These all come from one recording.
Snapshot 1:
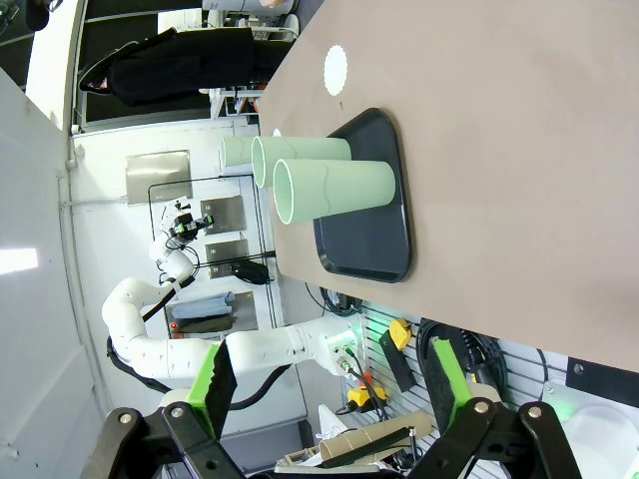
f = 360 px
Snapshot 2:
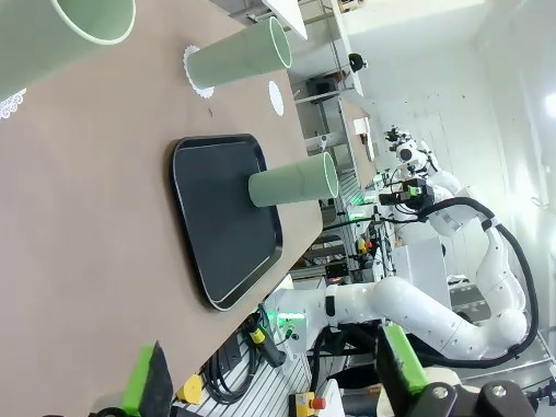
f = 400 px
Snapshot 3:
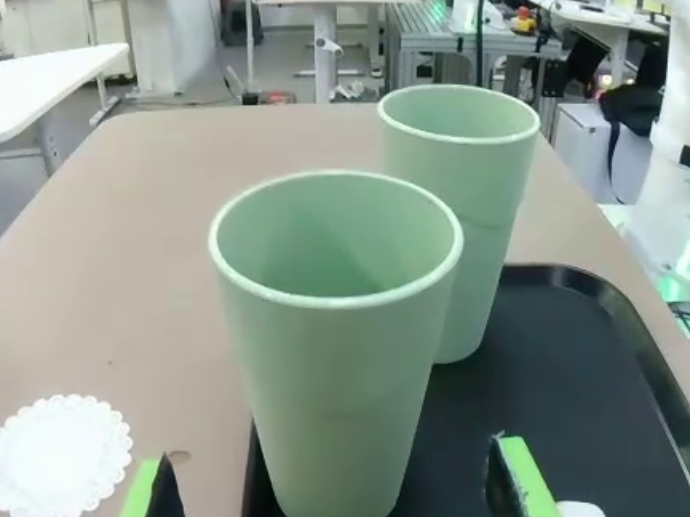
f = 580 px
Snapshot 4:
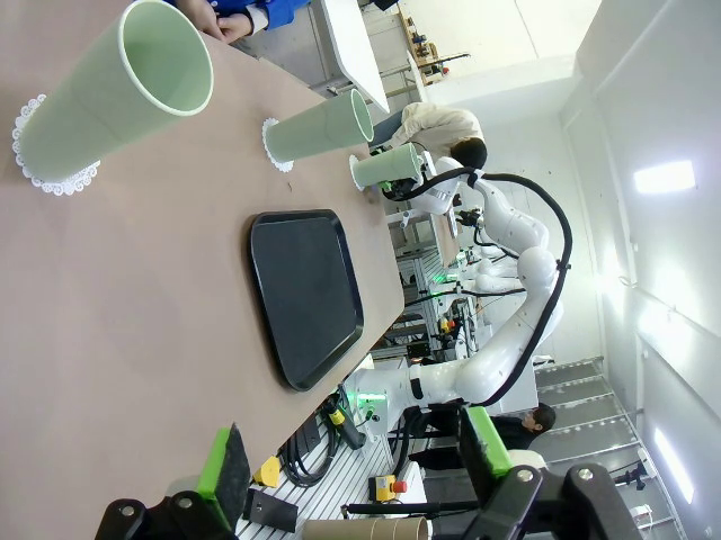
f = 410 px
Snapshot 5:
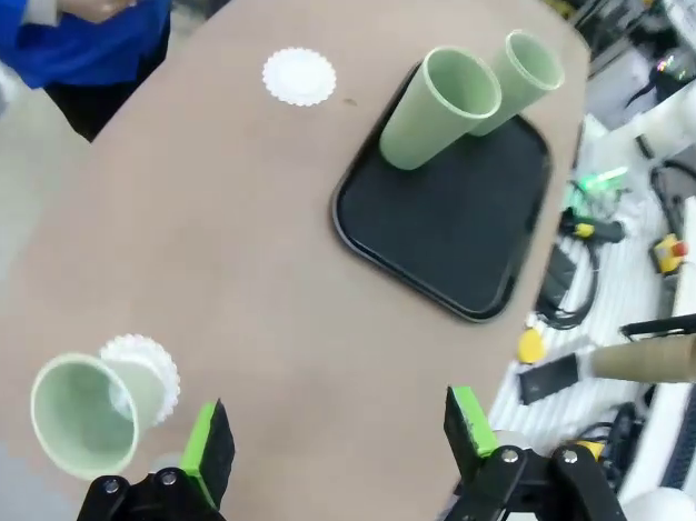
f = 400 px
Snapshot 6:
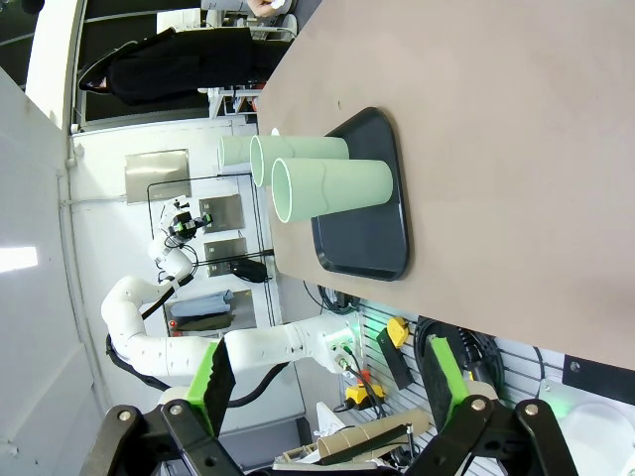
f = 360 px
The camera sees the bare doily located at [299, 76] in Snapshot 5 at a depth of 0.49 m.
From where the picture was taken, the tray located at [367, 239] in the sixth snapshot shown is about 0.60 m away.
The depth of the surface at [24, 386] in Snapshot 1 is 1.92 m.
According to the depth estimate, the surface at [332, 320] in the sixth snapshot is 1.02 m from the camera.
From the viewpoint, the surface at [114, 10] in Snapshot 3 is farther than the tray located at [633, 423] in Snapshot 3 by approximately 3.15 m.
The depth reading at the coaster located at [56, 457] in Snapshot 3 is 0.30 m.
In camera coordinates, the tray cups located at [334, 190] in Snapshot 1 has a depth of 0.46 m.
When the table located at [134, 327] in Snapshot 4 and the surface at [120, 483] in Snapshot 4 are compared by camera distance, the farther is the table located at [134, 327] in Snapshot 4.
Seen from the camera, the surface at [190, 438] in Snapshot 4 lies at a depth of 0.36 m.
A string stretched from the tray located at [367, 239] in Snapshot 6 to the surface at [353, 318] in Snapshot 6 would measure 0.46 m.
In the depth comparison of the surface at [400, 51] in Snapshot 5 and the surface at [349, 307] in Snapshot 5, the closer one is the surface at [349, 307] in Snapshot 5.
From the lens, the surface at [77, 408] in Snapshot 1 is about 2.77 m away.
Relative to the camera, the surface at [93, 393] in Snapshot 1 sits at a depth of 3.49 m.
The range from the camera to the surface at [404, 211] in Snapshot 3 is 0.23 m.
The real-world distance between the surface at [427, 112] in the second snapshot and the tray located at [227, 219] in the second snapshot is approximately 4.41 m.
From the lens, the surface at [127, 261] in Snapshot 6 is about 3.80 m away.
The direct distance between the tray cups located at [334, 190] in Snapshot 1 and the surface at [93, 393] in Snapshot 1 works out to 4.51 m.
